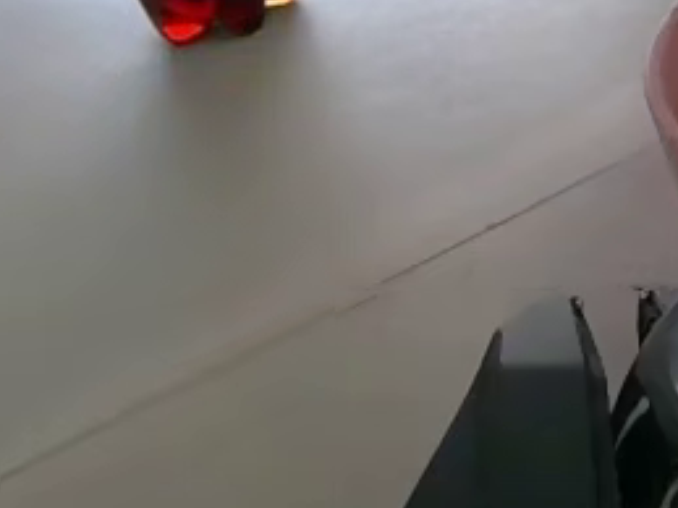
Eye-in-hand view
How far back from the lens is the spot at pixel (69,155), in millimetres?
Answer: About 343 millimetres from the camera.
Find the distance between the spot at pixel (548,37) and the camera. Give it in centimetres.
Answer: 32.4 centimetres from the camera.
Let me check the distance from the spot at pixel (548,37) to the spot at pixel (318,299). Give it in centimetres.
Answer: approx 13.3 centimetres
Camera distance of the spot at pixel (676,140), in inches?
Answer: About 6.8 inches from the camera.
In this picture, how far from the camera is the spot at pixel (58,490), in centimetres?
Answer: Close to 22.0 centimetres.
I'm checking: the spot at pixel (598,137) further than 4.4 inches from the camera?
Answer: Yes
